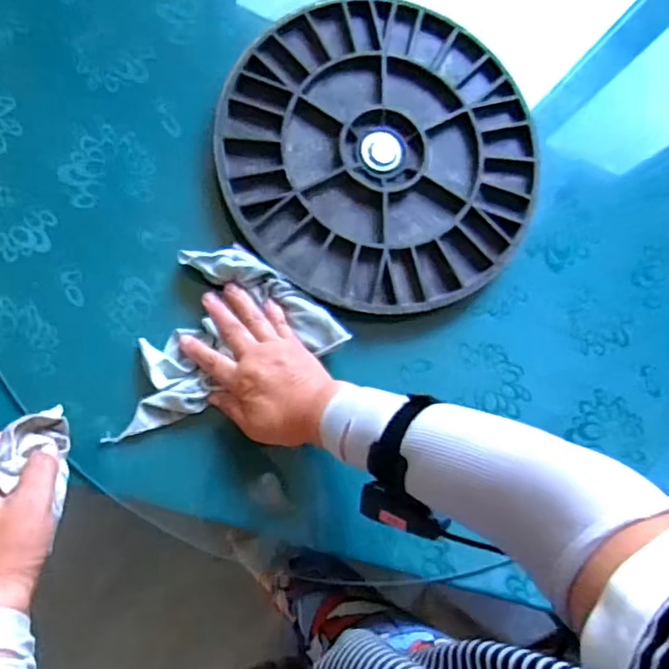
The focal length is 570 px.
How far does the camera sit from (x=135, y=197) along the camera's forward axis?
1.884 feet

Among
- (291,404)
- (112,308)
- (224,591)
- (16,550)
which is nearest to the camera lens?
(16,550)

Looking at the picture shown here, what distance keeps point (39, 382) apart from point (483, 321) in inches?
18.08

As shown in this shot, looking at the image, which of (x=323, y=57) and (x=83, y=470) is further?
(x=323, y=57)

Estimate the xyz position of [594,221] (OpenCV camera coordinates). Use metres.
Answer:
(0.288, -0.124, 0.666)

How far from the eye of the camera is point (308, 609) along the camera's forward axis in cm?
74.3

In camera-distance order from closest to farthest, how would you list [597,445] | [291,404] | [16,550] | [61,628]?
[16,550], [291,404], [597,445], [61,628]

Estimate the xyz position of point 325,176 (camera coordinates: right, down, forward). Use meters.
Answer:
(-0.010, -0.159, 0.594)

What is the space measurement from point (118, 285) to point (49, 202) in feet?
0.354

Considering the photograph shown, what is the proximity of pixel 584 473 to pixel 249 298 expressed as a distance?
338 millimetres

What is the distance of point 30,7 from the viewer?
0.591m

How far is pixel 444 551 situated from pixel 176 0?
638 mm

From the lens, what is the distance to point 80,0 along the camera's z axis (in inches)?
23.82

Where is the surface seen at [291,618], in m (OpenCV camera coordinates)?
(-0.061, 0.404, 0.769)

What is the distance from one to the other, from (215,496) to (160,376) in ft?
0.422

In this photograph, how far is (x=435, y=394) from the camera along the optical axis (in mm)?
594

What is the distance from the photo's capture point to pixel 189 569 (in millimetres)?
1269

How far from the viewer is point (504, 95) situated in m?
0.666

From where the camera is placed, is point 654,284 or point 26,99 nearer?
point 26,99

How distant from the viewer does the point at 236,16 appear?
24.21 inches

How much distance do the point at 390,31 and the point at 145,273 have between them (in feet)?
1.215

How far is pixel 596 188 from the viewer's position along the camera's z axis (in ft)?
2.208
